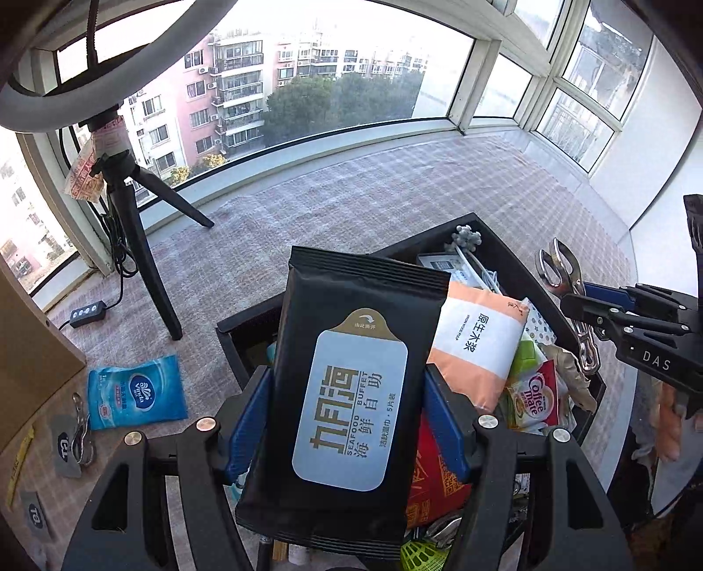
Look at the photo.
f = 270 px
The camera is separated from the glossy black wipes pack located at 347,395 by 9.7 cm.
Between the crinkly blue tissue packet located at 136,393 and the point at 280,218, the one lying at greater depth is the point at 280,218.
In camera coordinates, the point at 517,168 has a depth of 57.3 cm.
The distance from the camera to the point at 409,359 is 10.4 cm.
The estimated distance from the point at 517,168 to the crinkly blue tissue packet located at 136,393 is 88.9 cm.
